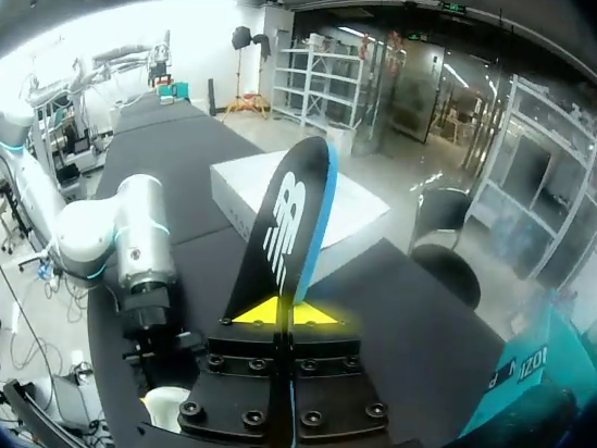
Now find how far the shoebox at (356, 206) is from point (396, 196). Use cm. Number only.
215.6

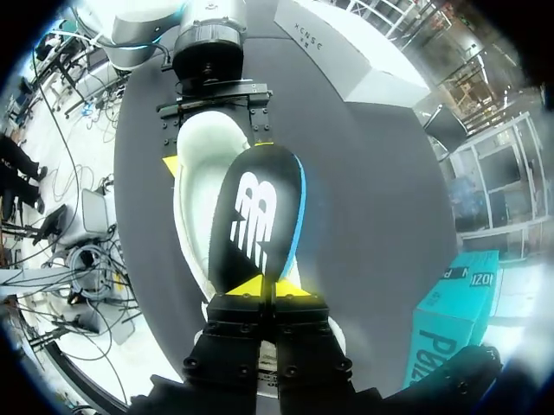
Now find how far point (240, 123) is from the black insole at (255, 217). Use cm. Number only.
17.7

